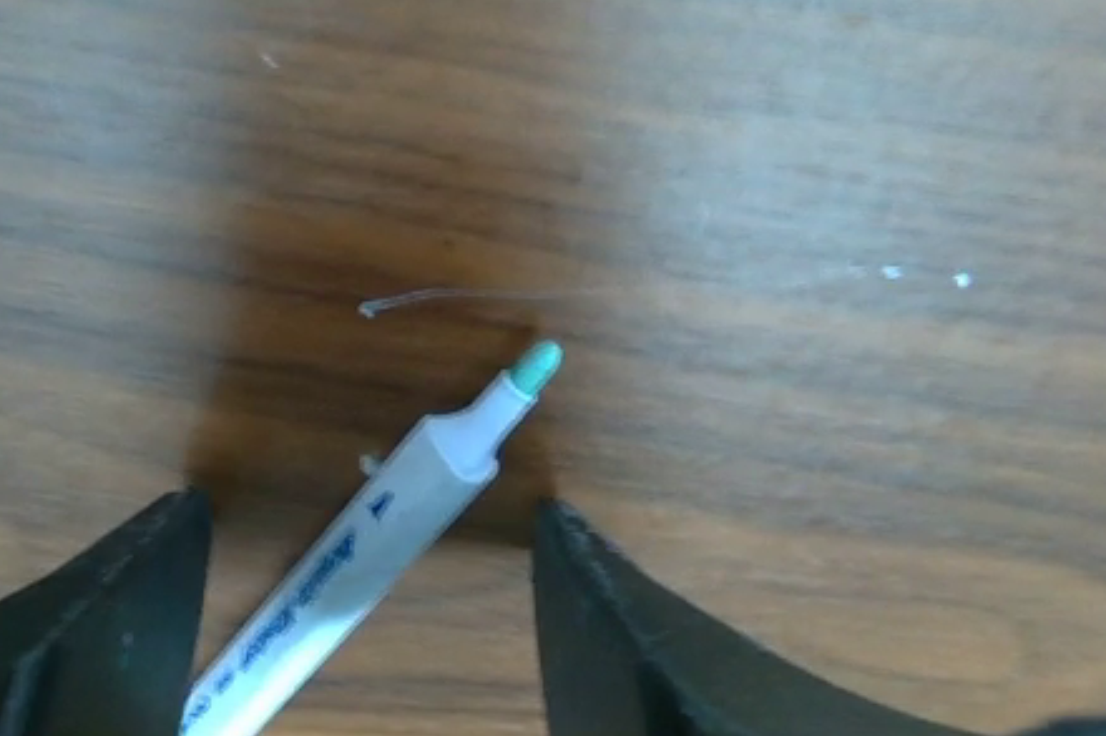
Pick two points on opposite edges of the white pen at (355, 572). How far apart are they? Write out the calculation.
Physical size ≈ 1.3 cm
Endpoints: (320, 540), (381, 596)
Size in the image = sqrt((381 - 320)^2 + (596 - 540)^2) = 83 px
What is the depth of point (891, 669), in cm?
16.4
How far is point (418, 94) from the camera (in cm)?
12.1
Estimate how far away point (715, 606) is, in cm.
15.8
